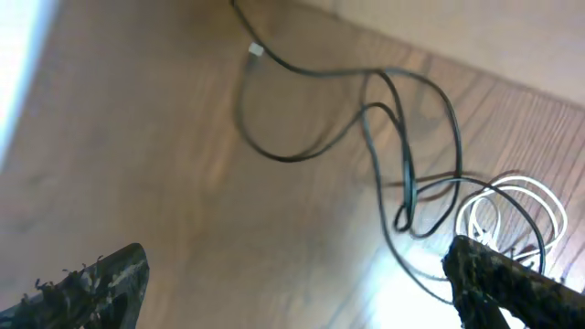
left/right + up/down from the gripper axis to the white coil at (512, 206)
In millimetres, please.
The gripper should go 261 millimetres right and 118 millimetres down.

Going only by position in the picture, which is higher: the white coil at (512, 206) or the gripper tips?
The white coil at (512, 206) is higher in the picture.

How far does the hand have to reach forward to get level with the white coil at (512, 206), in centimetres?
Approximately 22.4 centimetres.

